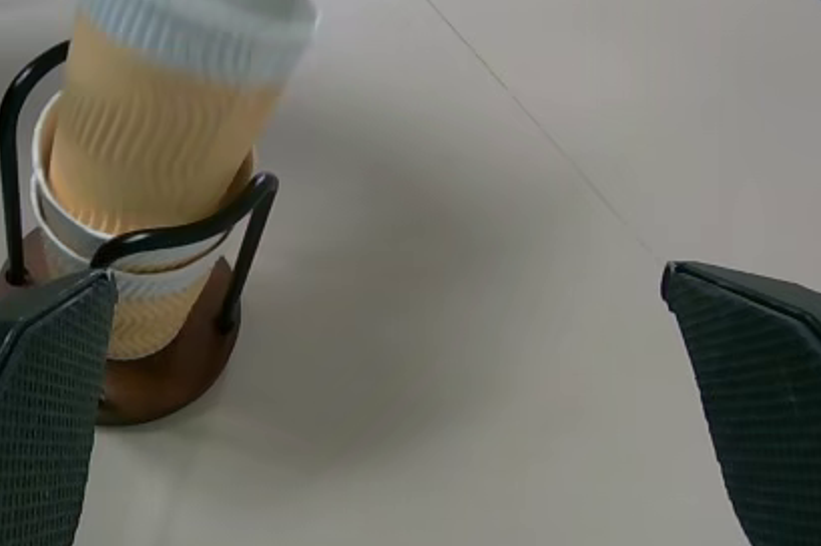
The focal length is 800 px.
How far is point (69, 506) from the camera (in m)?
0.08
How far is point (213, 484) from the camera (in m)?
0.31
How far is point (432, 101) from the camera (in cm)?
47.5
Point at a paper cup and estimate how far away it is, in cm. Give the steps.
Position in the image: (179, 67)
Endpoints: (65, 68), (271, 110)
Span in the image = sqrt((271 - 65)^2 + (110 - 68)^2) = 210 px
Actual span: about 6.1 cm
Distance from the camera = focal length * actual span / span in the image = 800 * 6.1 / 210 = 23.2 cm
